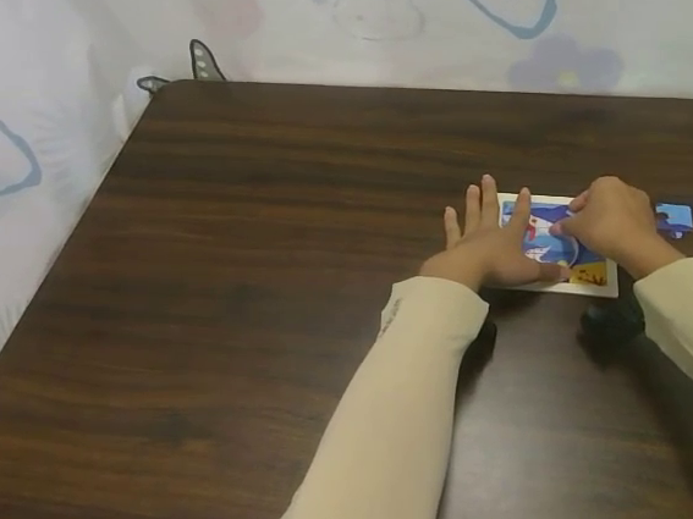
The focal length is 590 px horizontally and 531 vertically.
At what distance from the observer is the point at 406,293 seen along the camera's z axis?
395 mm

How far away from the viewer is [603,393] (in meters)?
0.442

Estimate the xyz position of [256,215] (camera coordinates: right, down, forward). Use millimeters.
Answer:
(-87, -49, 585)

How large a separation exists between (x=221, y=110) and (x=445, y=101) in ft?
0.859

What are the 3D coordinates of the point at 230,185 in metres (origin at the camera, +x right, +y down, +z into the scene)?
(-0.118, -0.085, 0.611)

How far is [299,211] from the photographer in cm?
58.0

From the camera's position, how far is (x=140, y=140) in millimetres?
669

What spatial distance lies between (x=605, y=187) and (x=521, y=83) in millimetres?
234

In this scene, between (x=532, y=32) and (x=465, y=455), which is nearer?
(x=465, y=455)

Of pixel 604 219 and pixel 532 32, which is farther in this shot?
pixel 532 32

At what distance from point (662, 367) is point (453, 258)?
19.2 centimetres

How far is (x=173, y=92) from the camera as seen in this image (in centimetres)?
72.6

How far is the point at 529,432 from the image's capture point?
43.5 centimetres

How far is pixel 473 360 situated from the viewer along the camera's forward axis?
46.4 centimetres

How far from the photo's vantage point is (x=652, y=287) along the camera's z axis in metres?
0.365

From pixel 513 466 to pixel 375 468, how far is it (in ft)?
0.604

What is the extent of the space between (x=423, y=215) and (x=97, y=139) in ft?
1.159

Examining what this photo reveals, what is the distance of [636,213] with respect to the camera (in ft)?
1.400

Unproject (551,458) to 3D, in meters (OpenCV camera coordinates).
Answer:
(0.147, 0.158, 0.423)

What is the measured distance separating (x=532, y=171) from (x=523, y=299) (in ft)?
0.503
